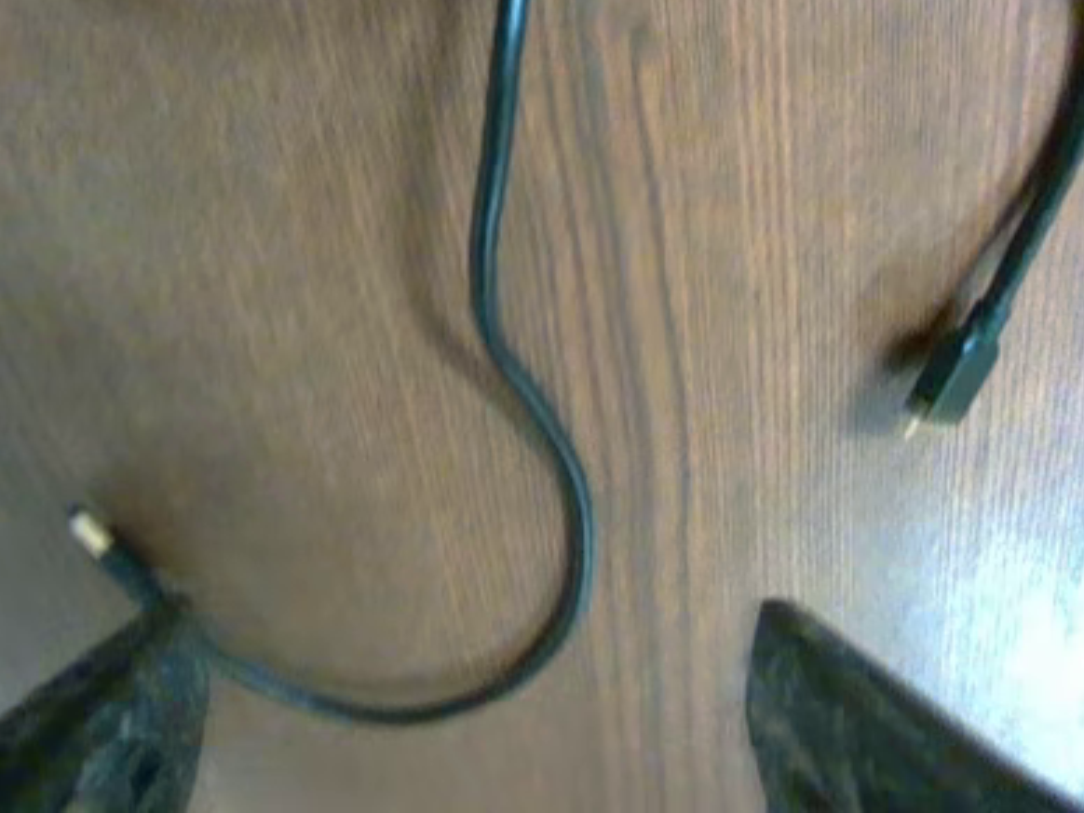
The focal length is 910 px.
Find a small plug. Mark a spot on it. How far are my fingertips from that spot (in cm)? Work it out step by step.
Where the fingertips would meet: at (476, 641), depth ~ 9.5 cm
Small plug: at (962, 364), depth ~ 20.1 cm
Ahead = object depth - fingertip depth = 20.1 - 9.5 = 10.6 cm
Right of the fingertips ~ 10.8 cm
Down from the fingertips ~ -2.2 cm
Distance = sqrt(ahead**2 + right**2 + down**2) = sqrt(10.6**2 + 10.8**2 + (-2.2)**2) = 15.3 cm
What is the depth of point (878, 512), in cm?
23.4
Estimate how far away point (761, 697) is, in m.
0.091
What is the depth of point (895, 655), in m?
0.255
